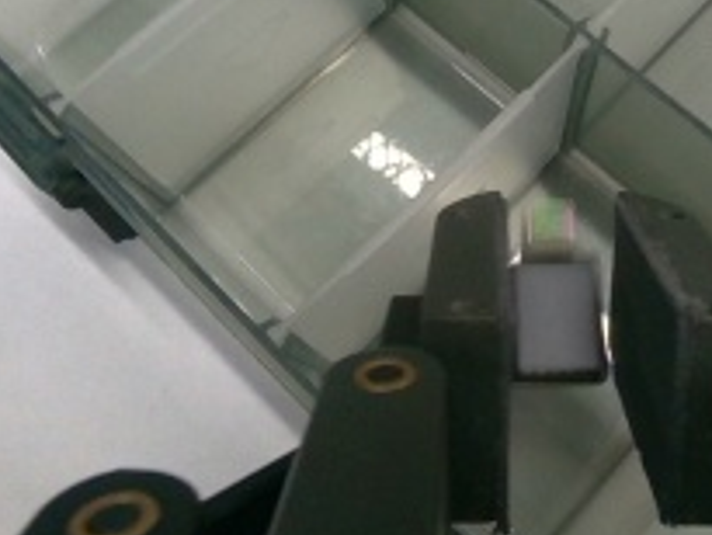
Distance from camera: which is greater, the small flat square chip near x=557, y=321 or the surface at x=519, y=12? The surface at x=519, y=12 is further.
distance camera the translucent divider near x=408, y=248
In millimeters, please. Approximately 99 mm.
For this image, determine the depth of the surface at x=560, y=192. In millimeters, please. That's 142 mm.
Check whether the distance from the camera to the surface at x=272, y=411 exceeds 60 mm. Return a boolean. true
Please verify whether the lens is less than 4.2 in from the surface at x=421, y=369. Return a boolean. true
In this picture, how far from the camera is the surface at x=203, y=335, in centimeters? The depth is 15.0 cm.
